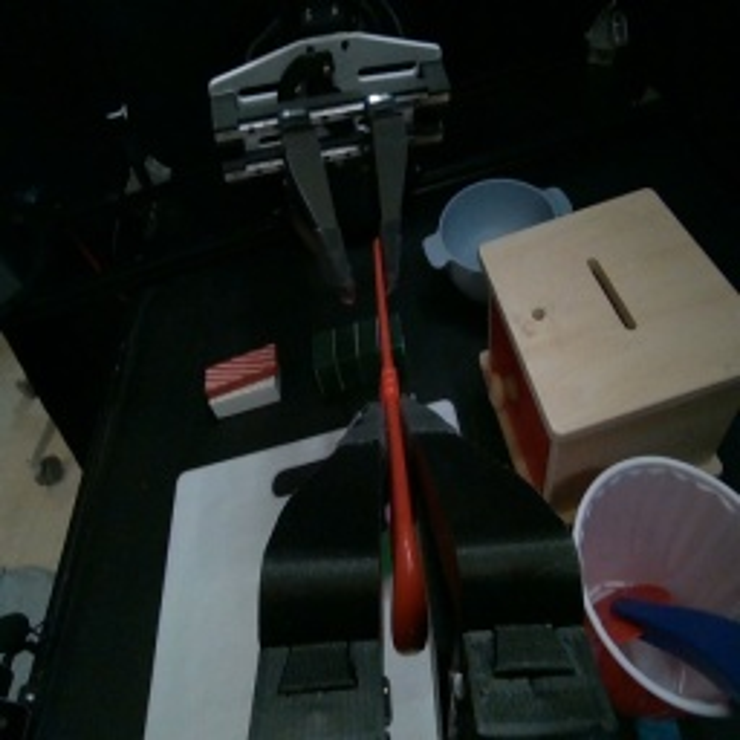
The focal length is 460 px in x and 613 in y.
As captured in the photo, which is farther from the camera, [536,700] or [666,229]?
[666,229]

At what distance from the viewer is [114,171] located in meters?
0.721

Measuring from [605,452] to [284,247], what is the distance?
0.451 m

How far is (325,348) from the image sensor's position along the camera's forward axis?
0.457 meters

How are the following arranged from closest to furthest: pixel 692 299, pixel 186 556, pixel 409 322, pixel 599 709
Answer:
pixel 599 709 < pixel 692 299 < pixel 186 556 < pixel 409 322

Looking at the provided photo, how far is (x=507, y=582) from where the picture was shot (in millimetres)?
70

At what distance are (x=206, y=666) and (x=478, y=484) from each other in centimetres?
33.9

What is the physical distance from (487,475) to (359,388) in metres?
0.374

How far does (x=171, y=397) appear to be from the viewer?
51.4 cm

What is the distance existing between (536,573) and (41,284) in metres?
0.784

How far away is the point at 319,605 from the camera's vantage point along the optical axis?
7.0 centimetres

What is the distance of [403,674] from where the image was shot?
324 millimetres

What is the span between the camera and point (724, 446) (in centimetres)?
37.0

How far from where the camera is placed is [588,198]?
0.555 metres

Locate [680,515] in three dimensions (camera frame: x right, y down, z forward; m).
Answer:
(0.186, 0.065, 0.268)

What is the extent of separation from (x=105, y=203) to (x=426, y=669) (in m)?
0.719

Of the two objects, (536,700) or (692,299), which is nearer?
(536,700)

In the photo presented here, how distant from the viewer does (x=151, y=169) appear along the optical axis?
723 millimetres

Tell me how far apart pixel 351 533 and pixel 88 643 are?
0.412 m

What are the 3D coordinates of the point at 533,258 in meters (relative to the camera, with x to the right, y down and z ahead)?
(0.130, -0.066, 0.358)

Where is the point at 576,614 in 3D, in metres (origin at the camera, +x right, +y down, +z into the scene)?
(0.033, 0.029, 0.071)

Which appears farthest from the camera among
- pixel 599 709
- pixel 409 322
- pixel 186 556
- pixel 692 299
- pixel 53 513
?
pixel 53 513
